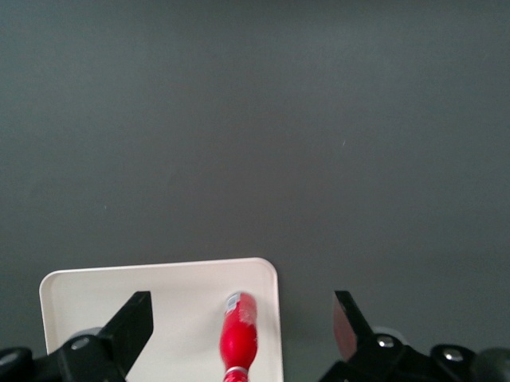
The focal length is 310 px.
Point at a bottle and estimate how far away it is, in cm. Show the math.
Pixel: (239, 343)
Edge pixels: (220, 337), (256, 337)
Apparent size = 256 - 220 = 36 px
Actual size: about 4.6 cm
Distance from the camera = focal length * actual size / apparent size = 310 * 4.6 / 36 = 39.6 cm
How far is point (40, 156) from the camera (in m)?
0.47
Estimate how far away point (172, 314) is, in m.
0.51
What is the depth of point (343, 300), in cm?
12.2
